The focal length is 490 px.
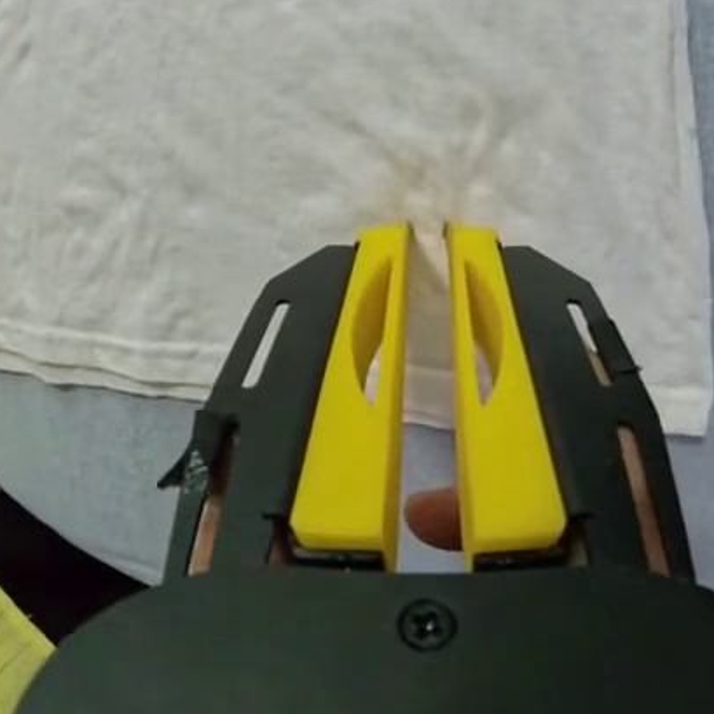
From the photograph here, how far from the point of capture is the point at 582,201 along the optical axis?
0.552ft

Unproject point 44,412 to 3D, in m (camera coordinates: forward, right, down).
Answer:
(0.287, -0.202, 0.044)

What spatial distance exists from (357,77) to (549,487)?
0.574 ft

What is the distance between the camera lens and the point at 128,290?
23.7cm

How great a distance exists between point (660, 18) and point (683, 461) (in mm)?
195

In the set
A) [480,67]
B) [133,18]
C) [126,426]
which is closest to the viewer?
[480,67]

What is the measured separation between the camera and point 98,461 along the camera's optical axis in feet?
0.929

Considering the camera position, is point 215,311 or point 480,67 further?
point 215,311

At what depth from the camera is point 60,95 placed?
220 mm

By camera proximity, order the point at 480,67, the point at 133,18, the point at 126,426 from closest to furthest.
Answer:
the point at 480,67 < the point at 133,18 < the point at 126,426

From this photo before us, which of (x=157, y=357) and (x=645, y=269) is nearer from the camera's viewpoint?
(x=645, y=269)

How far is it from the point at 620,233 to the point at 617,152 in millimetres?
32

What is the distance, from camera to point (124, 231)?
229mm

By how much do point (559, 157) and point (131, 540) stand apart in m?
0.328

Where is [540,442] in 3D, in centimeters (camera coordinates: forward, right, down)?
(7.3, 2.8, 1.4)

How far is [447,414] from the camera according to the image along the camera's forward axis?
0.685ft

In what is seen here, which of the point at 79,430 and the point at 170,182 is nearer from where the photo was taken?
the point at 170,182

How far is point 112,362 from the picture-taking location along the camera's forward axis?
25.3 centimetres

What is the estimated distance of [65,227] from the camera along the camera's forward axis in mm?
240

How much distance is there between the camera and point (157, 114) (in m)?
0.206

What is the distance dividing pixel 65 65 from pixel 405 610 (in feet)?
0.971

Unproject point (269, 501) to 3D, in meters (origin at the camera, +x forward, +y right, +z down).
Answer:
(0.071, -0.013, 0.021)

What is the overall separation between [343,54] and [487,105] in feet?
0.213
